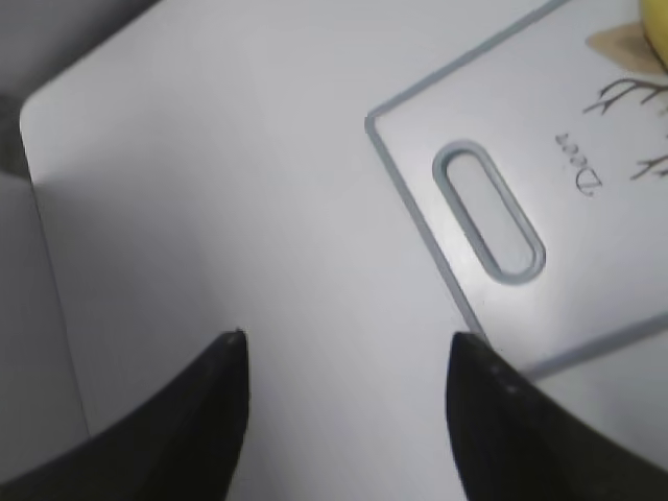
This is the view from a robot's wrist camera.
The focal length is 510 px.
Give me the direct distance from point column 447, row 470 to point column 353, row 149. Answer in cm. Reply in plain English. It comes to 22.9 cm.
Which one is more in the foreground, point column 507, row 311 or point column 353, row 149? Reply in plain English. That would be point column 507, row 311.
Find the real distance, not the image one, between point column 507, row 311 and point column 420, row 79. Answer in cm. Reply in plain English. Somewhere around 17.4 cm.
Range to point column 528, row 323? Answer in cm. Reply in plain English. I'd say 32.2 cm.
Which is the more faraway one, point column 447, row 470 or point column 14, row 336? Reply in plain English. Point column 14, row 336 lies farther out.
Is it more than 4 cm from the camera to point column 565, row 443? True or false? true
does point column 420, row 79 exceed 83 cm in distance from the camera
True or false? false
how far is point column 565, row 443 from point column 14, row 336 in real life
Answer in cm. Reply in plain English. Roughly 45.6 cm.
